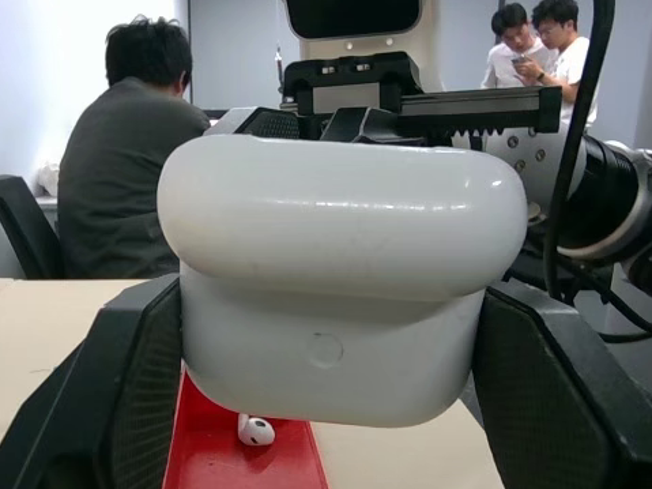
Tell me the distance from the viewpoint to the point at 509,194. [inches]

3.2 in from the camera.

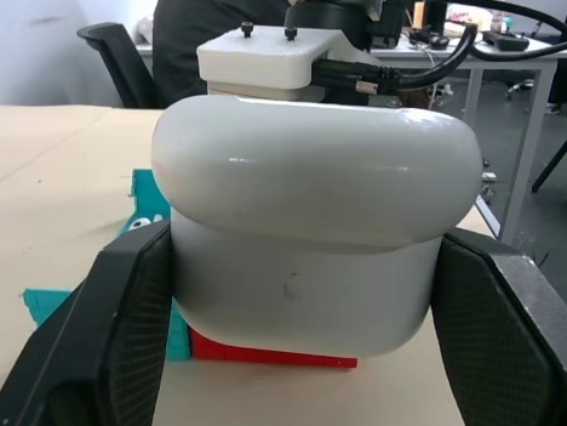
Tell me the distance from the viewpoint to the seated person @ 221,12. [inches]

39.5 in from the camera.

